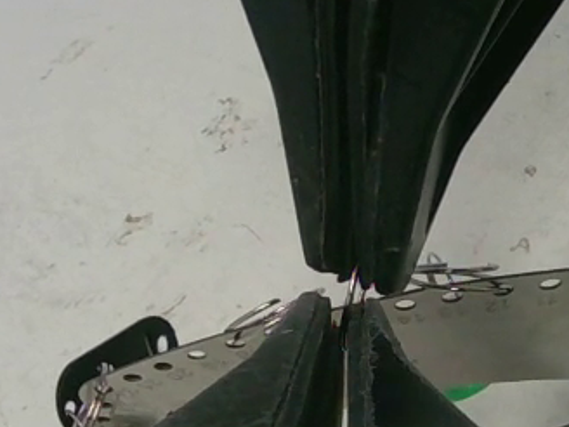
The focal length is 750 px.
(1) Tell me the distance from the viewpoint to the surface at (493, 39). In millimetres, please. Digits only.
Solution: 98
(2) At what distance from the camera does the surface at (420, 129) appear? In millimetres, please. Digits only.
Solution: 101
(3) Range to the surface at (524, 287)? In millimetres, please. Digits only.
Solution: 171
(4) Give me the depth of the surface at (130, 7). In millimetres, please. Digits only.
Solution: 488
